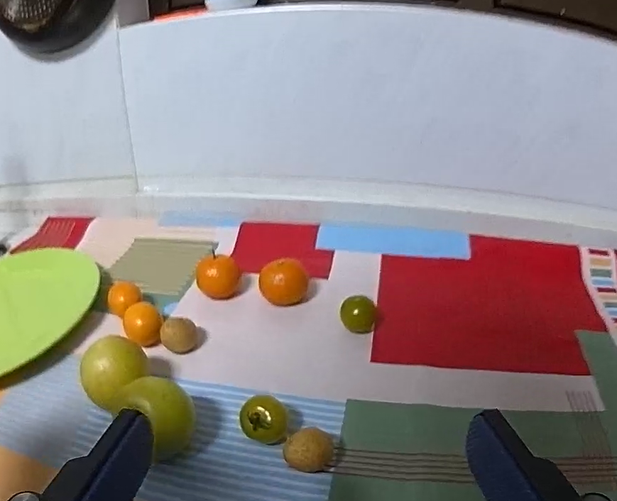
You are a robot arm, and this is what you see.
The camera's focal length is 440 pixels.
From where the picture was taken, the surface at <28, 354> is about 287 millimeters away.
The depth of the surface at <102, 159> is 509 millimeters.
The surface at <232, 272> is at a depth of 373 millimeters.
